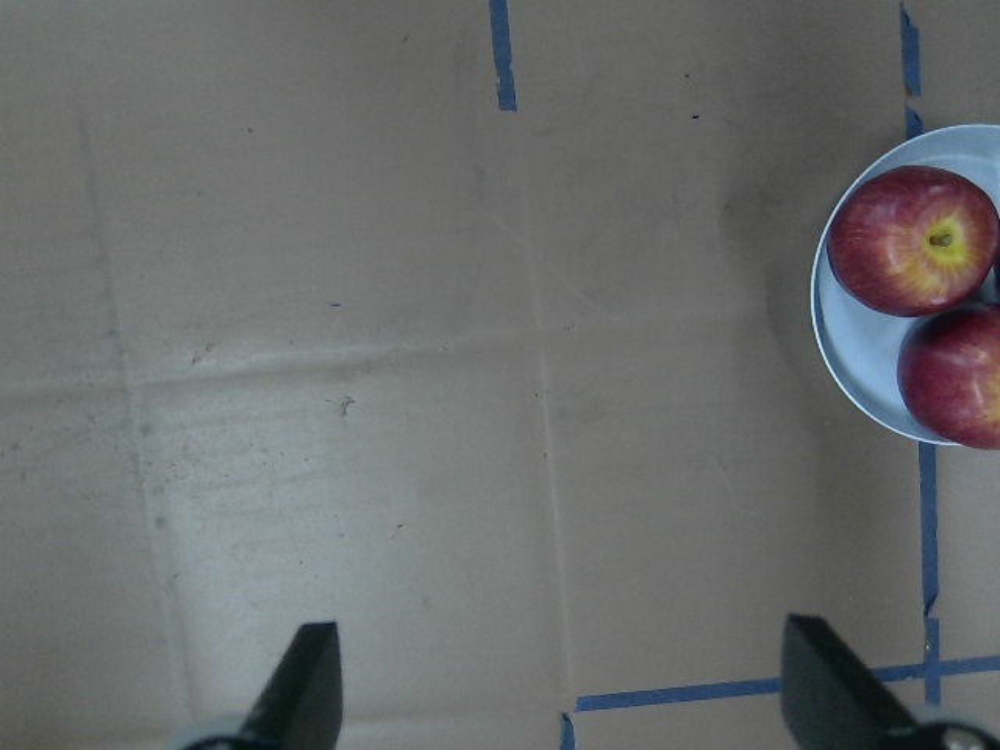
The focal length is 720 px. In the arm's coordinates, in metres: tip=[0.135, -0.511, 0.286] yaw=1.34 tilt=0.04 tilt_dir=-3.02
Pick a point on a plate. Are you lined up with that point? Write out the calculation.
Plate: at (860, 339)
Where the gripper would land: (532, 445)
Offset right in the picture ≈ 0.194 m
Offset up in the picture ≈ 0.062 m
Picture right, in the arm's axes = (cos(yaw), sin(yaw)) = (cos(1.34), sin(1.34)) = (0.229, 0.973)
Picture up, in the arm's axes = (-sin(yaw), cos(yaw)) = (-0.973, 0.229)
Move = offset right × picture right + offset up × picture up = 0.194 × (0.229, 0.973) + 0.062 × (-0.973, 0.229) = (-0.016, 0.203) m
Target = tip + move = (0.135, -0.511) + (-0.016, 0.203) = (0.119, -0.308) m
Length of the move = √((-0.016)² + 0.203²) = 0.204 m
Lined up (within 0.02 m)? 0.204 ≥ 0.02, so no
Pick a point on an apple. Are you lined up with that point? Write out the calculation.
Apple: at (914, 235)
Where the gripper would land: (532, 445)
Offset right in the picture ≈ 0.191 m
Offset up in the picture ≈ 0.115 m
Picture right, in the arm's axes = (cos(yaw), sin(yaw)) = (cos(1.34), sin(1.34)) = (0.229, 0.973)
Picture up, in the arm's axes = (-sin(yaw), cos(yaw)) = (-0.973, 0.229)
Move = offset right × picture right + offset up × picture up = 0.191 × (0.229, 0.973) + 0.115 × (-0.973, 0.229) = (-0.068, 0.212) m
Target = tip + move = (0.135, -0.511) + (-0.068, 0.212) = (0.067, -0.299) m
Length of the move = √((-0.068)² + 0.212²) = 0.223 m
Lined up (within 0.02 m)? 0.223 ≥ 0.02, so no
